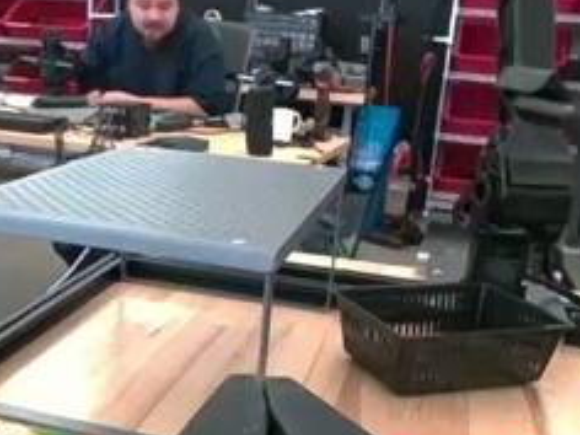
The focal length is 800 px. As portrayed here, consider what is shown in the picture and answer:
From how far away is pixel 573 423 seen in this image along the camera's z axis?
581 millimetres

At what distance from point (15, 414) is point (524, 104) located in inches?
15.69

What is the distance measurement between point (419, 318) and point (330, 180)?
0.559ft

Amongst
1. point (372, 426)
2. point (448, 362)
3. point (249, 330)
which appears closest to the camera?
point (372, 426)

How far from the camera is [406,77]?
3976 mm

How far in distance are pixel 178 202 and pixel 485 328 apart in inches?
13.41

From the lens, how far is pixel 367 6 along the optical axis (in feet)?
13.194

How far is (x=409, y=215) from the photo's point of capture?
11.252 feet

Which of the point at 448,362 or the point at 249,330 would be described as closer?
the point at 448,362

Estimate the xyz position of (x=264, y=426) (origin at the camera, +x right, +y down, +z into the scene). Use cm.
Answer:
(-0.3, 2.3, 8.8)

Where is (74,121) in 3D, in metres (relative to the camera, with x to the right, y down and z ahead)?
(-0.603, -0.267, 2.195)

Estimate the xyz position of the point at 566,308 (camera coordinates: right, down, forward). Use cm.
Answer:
(25.4, 8.6, 77.1)

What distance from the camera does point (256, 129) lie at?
205.7cm

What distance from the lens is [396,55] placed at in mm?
3985

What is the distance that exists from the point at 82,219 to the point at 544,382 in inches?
15.49

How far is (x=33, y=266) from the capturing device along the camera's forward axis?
3270 mm

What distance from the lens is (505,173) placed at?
714 mm

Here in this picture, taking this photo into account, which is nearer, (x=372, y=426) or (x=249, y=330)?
(x=372, y=426)

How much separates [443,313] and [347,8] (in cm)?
347.0

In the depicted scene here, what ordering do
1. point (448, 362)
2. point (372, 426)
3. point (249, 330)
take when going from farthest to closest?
point (249, 330) > point (448, 362) > point (372, 426)

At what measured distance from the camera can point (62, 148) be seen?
80.86 inches

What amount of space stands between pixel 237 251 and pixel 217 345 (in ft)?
0.762
